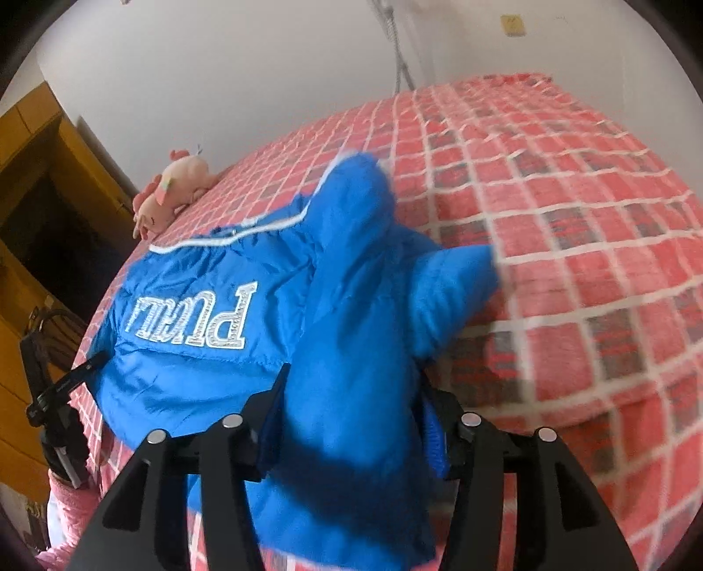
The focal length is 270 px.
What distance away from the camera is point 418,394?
99mm

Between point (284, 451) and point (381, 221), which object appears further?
point (381, 221)

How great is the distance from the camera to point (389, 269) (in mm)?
127

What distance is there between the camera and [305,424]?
0.085 meters

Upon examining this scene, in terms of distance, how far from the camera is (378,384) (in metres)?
0.090

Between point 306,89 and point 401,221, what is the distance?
100.4 centimetres

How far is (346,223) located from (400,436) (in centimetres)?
10.8

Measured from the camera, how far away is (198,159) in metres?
0.641

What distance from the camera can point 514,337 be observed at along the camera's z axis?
0.440 ft

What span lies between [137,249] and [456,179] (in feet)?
3.398

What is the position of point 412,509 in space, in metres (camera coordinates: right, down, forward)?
(0.021, 0.075, 0.072)

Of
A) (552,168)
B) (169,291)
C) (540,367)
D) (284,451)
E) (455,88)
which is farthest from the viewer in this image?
(455,88)

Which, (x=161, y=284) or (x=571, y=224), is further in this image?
(x=161, y=284)

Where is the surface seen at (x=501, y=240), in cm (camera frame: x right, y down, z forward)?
(11.1, -4.3, 17.6)

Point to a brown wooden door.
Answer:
(17, 388)

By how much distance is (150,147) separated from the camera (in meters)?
1.059

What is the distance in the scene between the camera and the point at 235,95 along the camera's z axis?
85.0 centimetres

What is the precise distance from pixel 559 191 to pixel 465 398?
201mm
